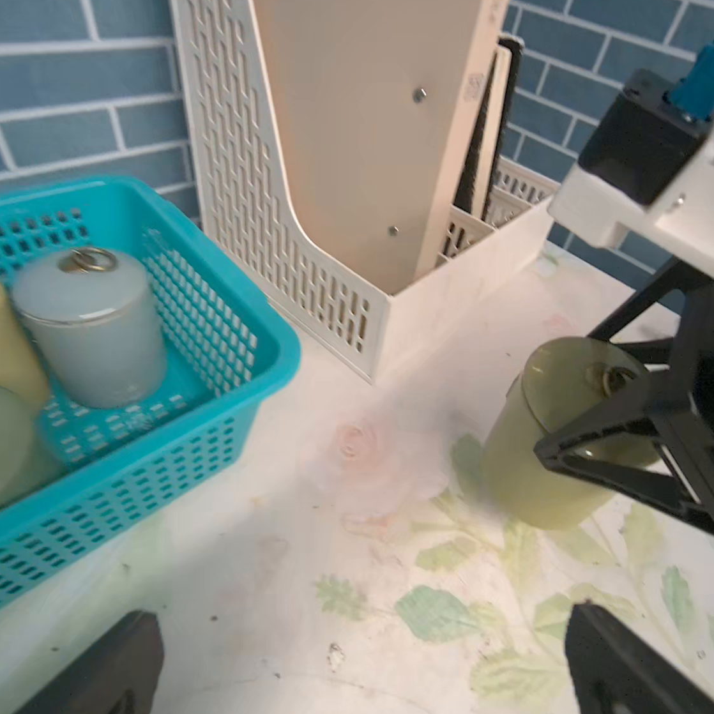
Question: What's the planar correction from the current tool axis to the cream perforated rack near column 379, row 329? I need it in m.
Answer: The alignment correction needed for the cream perforated rack near column 379, row 329 in the gripper's frame is 0.013 meters right and 0.041 meters down.

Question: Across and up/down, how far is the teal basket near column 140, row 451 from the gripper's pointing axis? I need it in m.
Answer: In the gripper frame, pointing the fingers straight at the teal basket near column 140, row 451 calls for a shift of 0.101 meters left and 0.031 meters down.

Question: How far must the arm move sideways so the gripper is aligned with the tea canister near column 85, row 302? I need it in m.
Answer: Measured sideways from the fingers, the position of the tea canister near column 85, row 302 is 0.177 meters left.

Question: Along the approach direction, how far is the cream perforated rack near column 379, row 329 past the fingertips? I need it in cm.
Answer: The fingertips would draw level with the cream perforated rack near column 379, row 329 after a forward move of 26.0 centimeters.

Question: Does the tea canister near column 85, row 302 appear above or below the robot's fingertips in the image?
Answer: In the image, the tea canister near column 85, row 302 is above the robot's fingertips.

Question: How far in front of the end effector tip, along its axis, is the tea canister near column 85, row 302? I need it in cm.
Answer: Depth-wise, along the approach, the tea canister near column 85, row 302 lies in front of the fingers by 20.1 centimeters.

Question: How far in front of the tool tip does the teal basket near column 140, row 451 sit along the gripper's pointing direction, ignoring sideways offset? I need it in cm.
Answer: Along the gripper's pointing direction, the teal basket near column 140, row 451 lies ahead of the fingertips by 9.7 centimeters.

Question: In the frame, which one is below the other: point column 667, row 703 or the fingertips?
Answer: Point column 667, row 703 appears below the fingertips in the frame.

